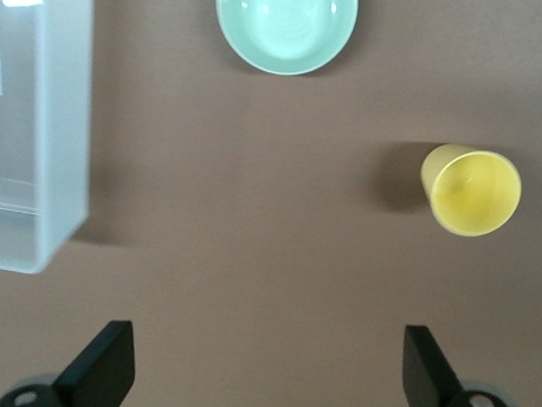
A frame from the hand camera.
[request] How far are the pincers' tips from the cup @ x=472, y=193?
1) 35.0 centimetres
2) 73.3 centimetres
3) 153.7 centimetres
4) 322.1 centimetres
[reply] 1
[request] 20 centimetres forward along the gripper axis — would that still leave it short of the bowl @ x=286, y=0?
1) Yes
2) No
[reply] 1
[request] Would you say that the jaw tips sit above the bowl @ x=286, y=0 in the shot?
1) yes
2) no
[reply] 2
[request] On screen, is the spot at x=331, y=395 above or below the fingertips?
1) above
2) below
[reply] 2
